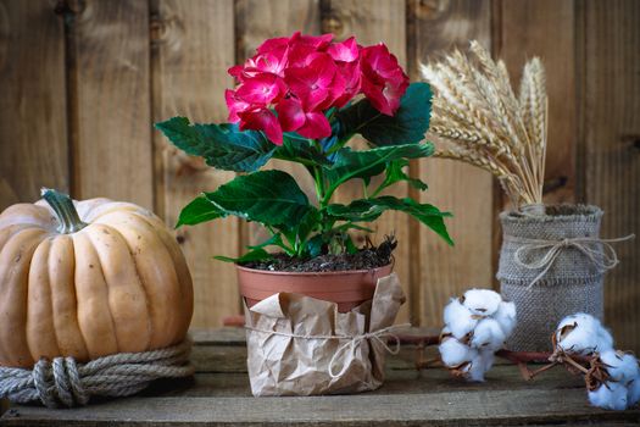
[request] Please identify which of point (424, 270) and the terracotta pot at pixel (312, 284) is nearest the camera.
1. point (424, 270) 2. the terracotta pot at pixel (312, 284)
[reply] 2. the terracotta pot at pixel (312, 284)
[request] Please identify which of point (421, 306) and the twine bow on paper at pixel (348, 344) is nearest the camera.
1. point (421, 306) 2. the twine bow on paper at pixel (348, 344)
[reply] 2. the twine bow on paper at pixel (348, 344)
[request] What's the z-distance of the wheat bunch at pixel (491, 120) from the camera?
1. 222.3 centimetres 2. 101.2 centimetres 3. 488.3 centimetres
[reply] 2. 101.2 centimetres
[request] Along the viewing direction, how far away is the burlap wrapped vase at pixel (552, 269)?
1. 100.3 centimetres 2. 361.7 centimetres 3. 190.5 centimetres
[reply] 1. 100.3 centimetres
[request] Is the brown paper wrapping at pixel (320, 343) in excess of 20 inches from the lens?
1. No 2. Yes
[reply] 2. Yes
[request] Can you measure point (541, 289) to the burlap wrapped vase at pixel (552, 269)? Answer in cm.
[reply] 2.1 centimetres
